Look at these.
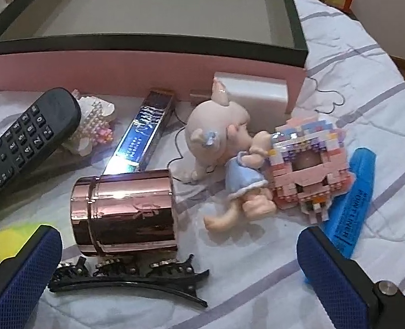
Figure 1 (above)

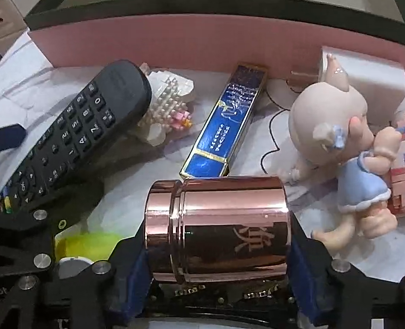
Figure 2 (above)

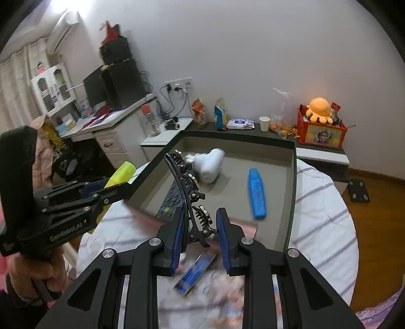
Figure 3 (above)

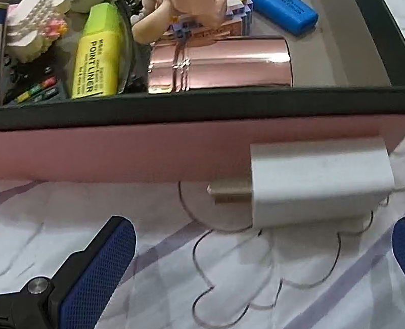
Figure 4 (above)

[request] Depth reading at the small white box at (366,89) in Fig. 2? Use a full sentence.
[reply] The small white box at (366,89) in Fig. 2 is at a depth of 11.1 centimeters.
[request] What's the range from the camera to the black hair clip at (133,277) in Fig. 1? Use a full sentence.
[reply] From where the picture was taken, the black hair clip at (133,277) in Fig. 1 is about 14.1 centimeters away.
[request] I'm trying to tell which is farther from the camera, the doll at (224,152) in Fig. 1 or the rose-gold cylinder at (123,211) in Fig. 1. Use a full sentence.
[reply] Out of the doll at (224,152) in Fig. 1 and the rose-gold cylinder at (123,211) in Fig. 1, the one further from the camera is the doll.
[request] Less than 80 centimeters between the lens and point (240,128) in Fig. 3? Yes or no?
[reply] no
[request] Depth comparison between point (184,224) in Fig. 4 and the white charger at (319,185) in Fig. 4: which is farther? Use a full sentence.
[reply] Seen from the camera, of point (184,224) in Fig. 4 and the white charger at (319,185) in Fig. 4 the further one is point (184,224) in Fig. 4.
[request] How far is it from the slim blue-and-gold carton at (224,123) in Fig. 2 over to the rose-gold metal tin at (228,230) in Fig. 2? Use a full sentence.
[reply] As the crow flies, the slim blue-and-gold carton at (224,123) in Fig. 2 to the rose-gold metal tin at (228,230) in Fig. 2 is 6.6 centimeters.
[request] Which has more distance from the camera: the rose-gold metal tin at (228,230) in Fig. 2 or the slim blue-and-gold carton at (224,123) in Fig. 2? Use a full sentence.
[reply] Checking the slim blue-and-gold carton at (224,123) in Fig. 2 against the rose-gold metal tin at (228,230) in Fig. 2, the farther from the camera turns out to be the slim blue-and-gold carton.
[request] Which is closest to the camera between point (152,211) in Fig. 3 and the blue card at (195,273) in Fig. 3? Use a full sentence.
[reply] Of point (152,211) in Fig. 3 and the blue card at (195,273) in Fig. 3, the one in front from the camera's view is the blue card at (195,273) in Fig. 3.
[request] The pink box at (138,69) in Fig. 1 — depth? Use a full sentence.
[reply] The camera sees the pink box at (138,69) in Fig. 1 at a depth of 19.1 centimeters.
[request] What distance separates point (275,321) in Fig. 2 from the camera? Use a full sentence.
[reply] Point (275,321) in Fig. 2 has a depth from the camera of 9.8 centimeters.
